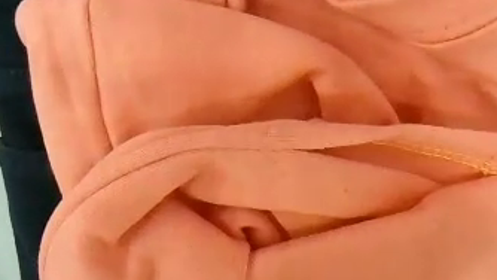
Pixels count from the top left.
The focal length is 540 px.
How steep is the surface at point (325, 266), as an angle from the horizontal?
8°
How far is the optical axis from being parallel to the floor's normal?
10°
